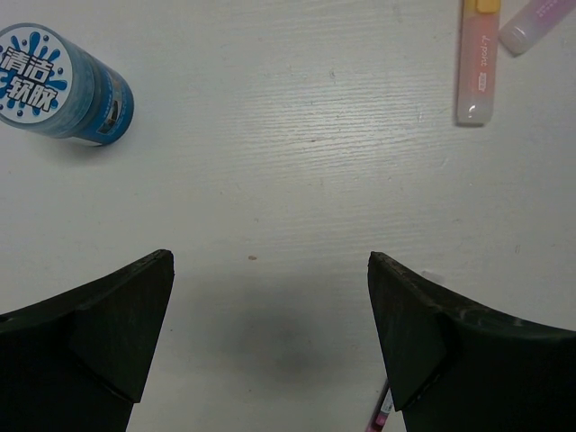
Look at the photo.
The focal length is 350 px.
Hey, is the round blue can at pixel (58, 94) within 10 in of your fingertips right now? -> yes
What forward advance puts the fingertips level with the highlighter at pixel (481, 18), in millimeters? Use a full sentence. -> Projected onto the approach axis, the distance from the fingertips to the highlighter at pixel (481, 18) comes to 181 mm.
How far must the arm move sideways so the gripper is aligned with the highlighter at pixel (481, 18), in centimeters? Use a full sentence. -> Seen from the wrist camera, the highlighter at pixel (481, 18) is offset from the fingertips by 14.3 cm right.
